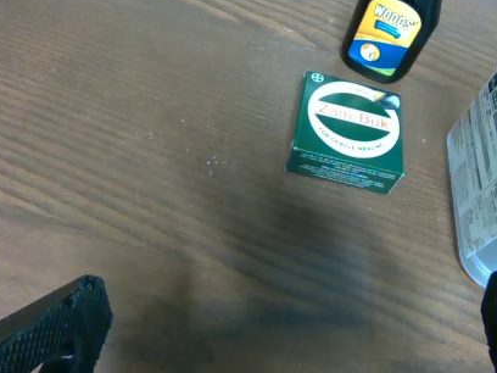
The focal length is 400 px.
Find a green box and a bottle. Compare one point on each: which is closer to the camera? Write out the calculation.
Green box: at (348, 133), depth ≈ 22.7 cm
Bottle: at (394, 18), depth ≈ 25.0 cm
Comparison: 22.7 < 25.0
Closer: green box
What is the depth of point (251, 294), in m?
0.19
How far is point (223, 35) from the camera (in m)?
0.29
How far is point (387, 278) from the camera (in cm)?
21.1
